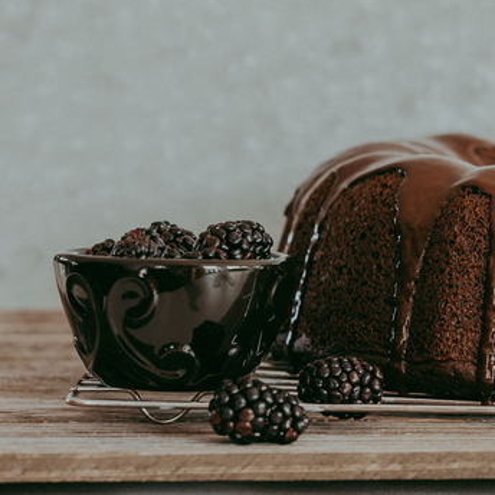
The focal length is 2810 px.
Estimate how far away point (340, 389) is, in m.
1.014
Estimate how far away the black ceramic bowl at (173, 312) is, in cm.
101.5
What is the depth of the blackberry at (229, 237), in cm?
103.0
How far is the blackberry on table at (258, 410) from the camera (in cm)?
97.1
